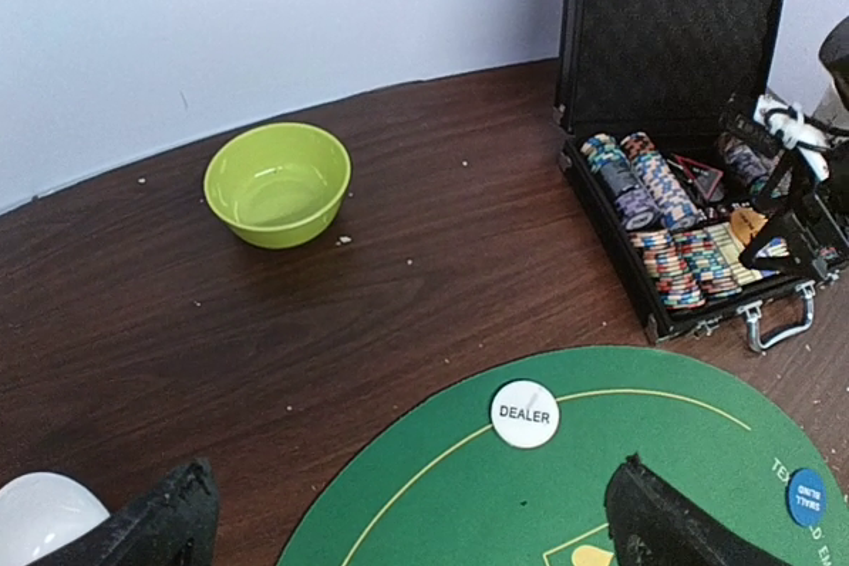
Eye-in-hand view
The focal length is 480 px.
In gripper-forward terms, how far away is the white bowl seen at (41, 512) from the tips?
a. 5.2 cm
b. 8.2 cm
a. 5.2 cm
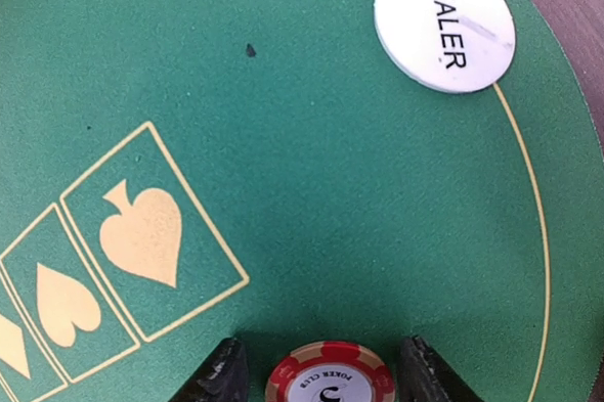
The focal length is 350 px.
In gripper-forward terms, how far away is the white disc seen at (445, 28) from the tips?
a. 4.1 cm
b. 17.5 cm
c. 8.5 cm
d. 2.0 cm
a. 4.1 cm
